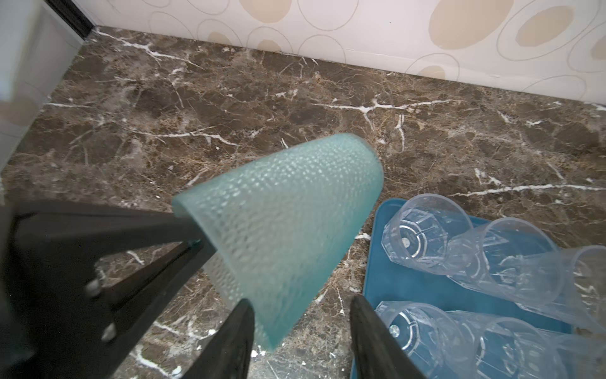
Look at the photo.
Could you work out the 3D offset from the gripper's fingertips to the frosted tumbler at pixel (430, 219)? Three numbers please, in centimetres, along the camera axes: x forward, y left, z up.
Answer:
[18.9, -17.1, 1.2]
